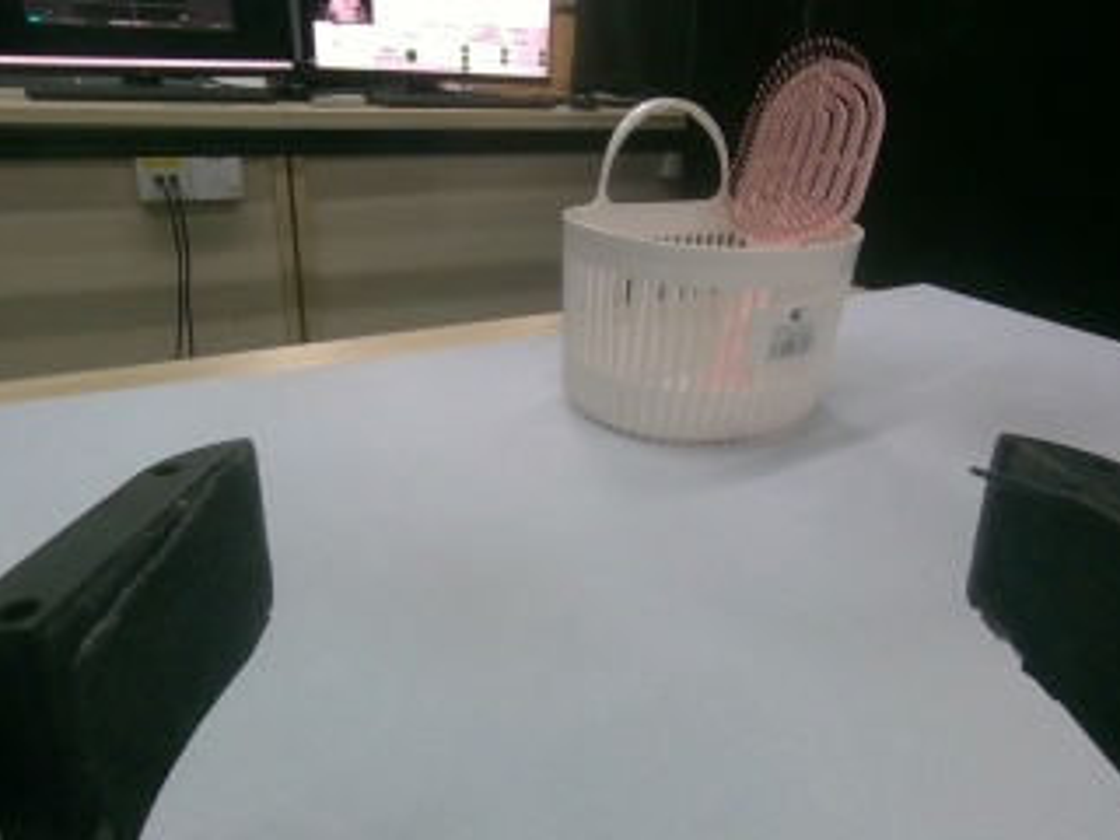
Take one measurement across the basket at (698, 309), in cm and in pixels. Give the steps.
Real size ~ 13.9 cm
Edges: (564, 243), (838, 315)
Size in pixels = sqrt((838 - 564)**2 + (315 - 243)**2) = 283 px
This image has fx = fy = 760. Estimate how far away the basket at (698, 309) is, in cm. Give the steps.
Distance = focal length * real size / size in pixels = 760 * 13.9 / 283 = 37.3 cm
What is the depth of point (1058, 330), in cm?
58.1
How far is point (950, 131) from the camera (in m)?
1.12
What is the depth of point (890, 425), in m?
0.41
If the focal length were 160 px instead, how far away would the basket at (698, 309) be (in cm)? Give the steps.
Distance = focal length * real size / size in pixels = 160 * 13.9 / 283 = 7.9 cm
